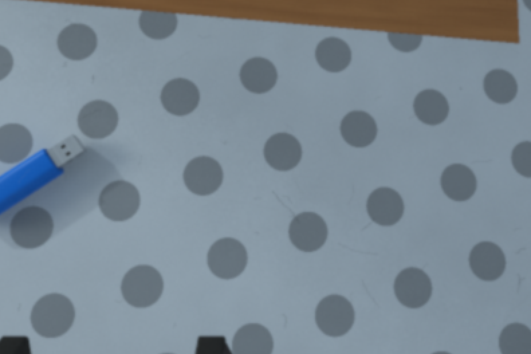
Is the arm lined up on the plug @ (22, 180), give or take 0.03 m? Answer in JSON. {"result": false}
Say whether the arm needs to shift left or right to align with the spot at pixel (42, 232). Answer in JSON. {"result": "left"}
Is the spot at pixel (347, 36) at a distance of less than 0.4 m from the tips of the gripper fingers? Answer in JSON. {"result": true}
